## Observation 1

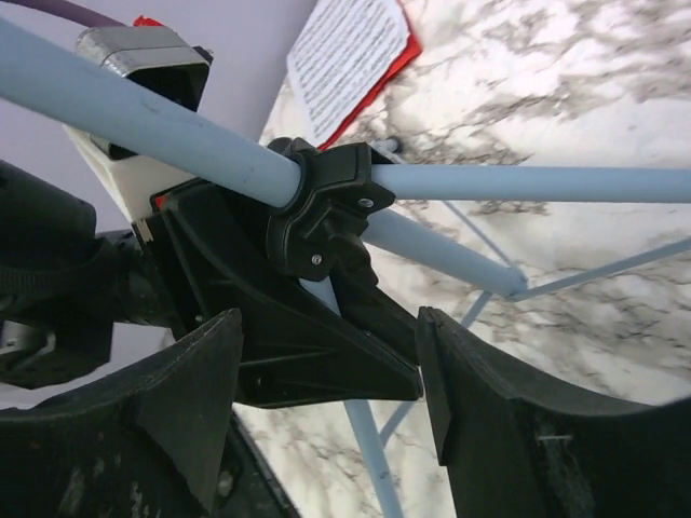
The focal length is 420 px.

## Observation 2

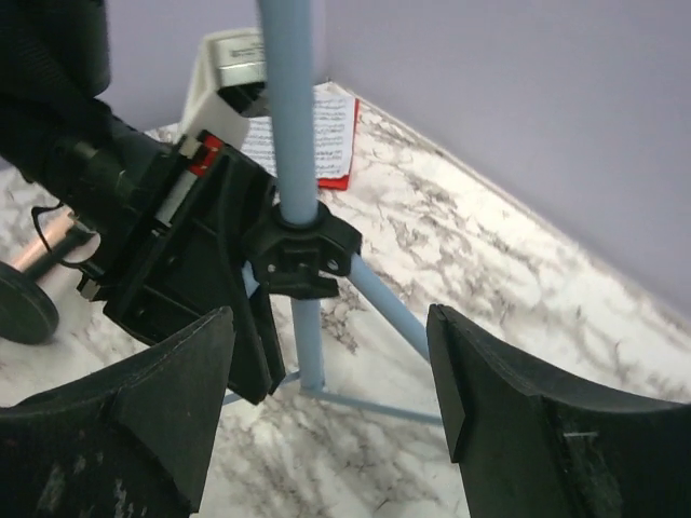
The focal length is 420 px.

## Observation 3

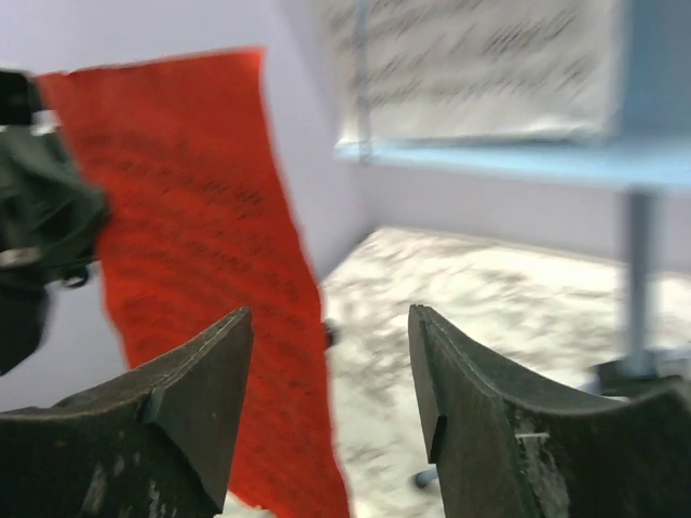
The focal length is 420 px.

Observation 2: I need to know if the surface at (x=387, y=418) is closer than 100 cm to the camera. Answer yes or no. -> yes
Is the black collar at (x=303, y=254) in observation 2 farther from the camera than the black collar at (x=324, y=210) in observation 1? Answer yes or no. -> yes
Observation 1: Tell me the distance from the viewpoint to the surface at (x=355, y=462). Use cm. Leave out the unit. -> 41.2
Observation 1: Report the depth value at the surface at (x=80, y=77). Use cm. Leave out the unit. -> 11.2
